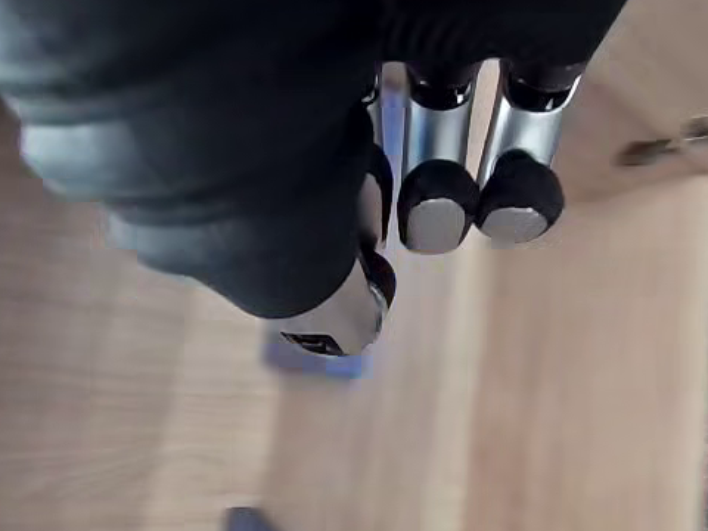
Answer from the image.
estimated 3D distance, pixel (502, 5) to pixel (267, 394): 0.546 m.
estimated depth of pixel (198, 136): 0.053 m.
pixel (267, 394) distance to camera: 0.557 m.
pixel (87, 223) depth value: 0.482 m.
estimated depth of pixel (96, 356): 0.470 m.
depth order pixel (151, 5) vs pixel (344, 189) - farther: Pixel (344, 189).
